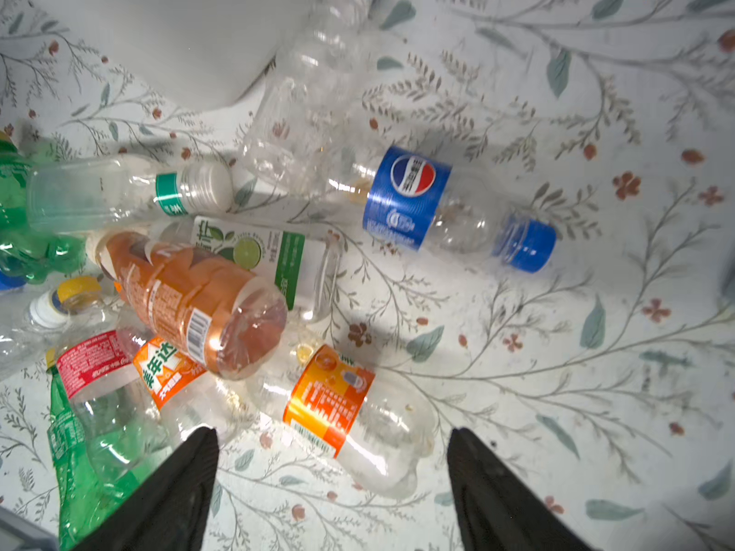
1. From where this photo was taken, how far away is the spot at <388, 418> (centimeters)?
Approximately 19.3 cm.
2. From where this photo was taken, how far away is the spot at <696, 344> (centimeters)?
Approximately 21.8 cm.
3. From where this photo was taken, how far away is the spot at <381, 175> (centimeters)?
Approximately 19.2 cm.
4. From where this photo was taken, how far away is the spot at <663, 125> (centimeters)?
Approximately 22.7 cm.
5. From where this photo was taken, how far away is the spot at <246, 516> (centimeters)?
Approximately 25.2 cm.
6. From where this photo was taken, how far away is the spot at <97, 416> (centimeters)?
Approximately 22.0 cm.
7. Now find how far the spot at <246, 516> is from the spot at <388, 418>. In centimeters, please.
Approximately 16.7 cm.
